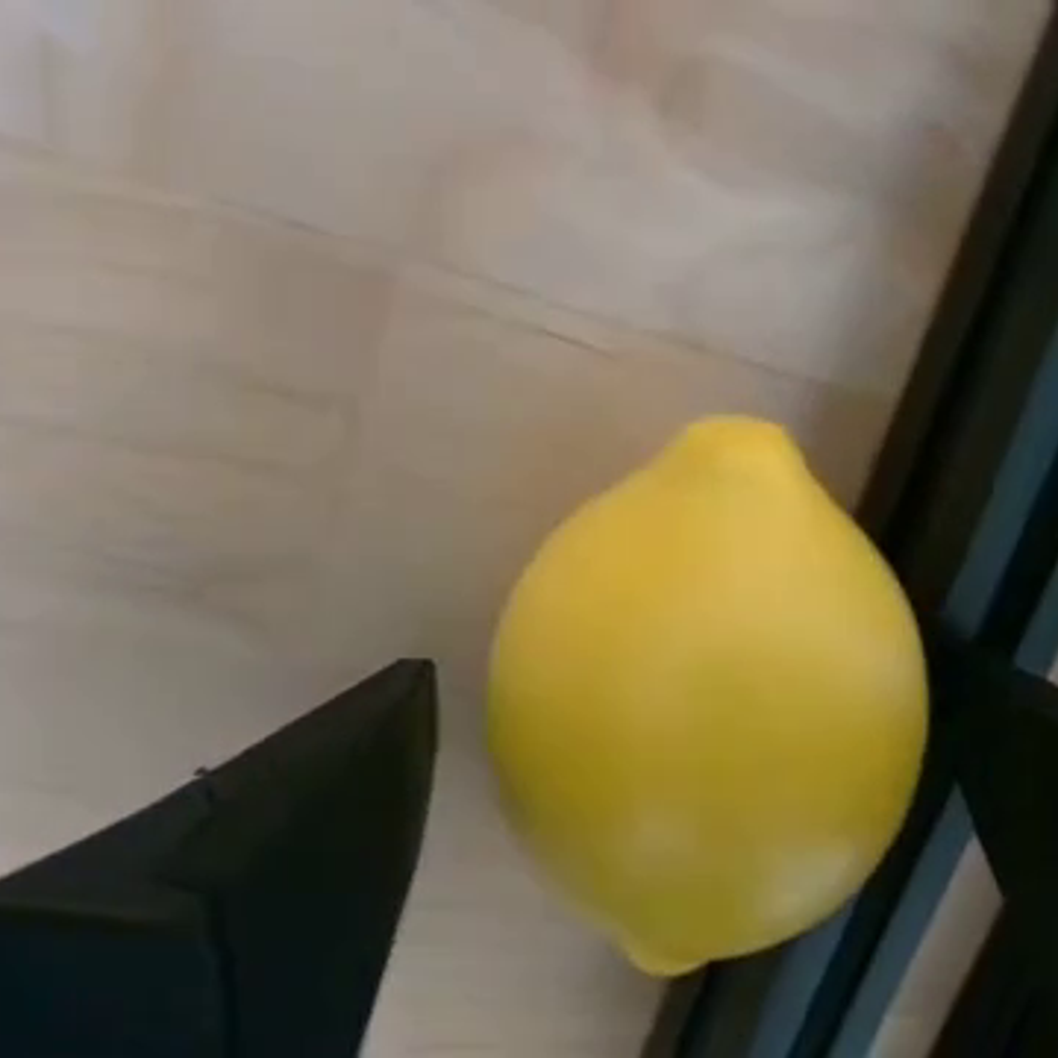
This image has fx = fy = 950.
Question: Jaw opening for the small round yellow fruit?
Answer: 0.045 metres

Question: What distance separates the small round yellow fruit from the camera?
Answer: 0.085 metres

